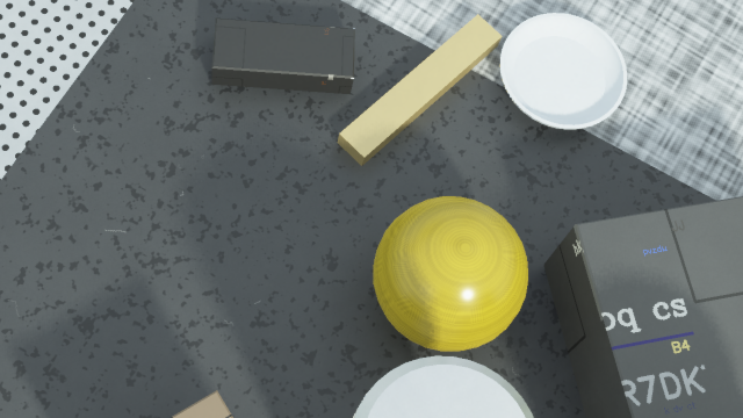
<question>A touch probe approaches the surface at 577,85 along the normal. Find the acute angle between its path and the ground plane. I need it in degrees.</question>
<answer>90 degrees</answer>
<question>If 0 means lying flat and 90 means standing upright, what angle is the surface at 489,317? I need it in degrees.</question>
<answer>57 degrees</answer>
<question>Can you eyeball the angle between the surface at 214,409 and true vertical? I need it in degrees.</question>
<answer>90 degrees</answer>
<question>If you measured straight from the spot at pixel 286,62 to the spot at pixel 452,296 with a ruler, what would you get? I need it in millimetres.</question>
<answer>149 mm</answer>
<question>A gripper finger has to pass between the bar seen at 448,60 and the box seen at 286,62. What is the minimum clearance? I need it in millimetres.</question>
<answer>14 mm</answer>
